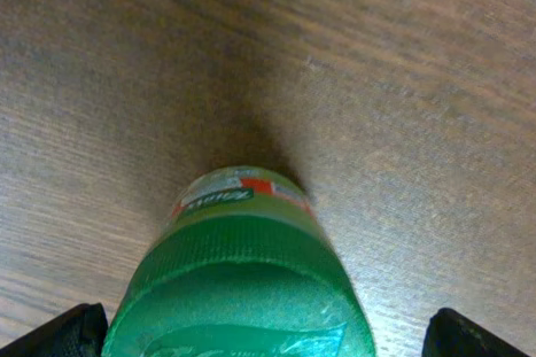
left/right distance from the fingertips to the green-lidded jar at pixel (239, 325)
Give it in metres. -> left 0.005
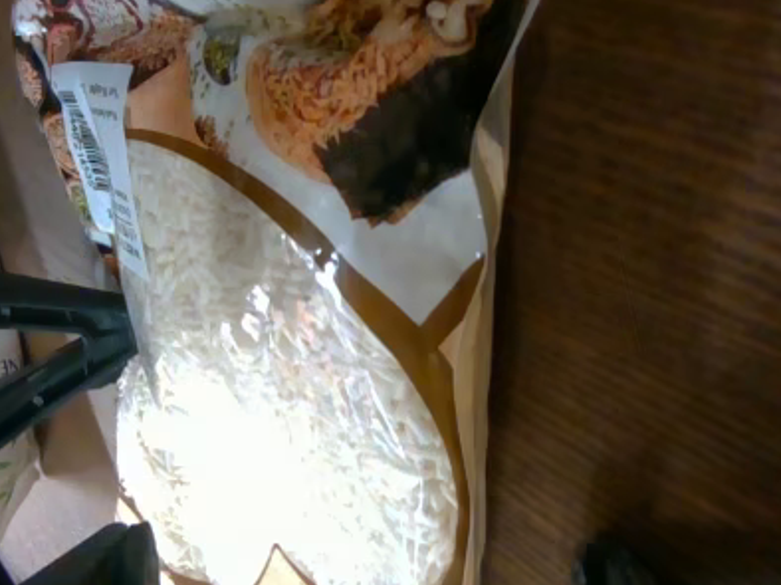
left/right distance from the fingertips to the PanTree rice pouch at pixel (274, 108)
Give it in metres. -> left 0.011
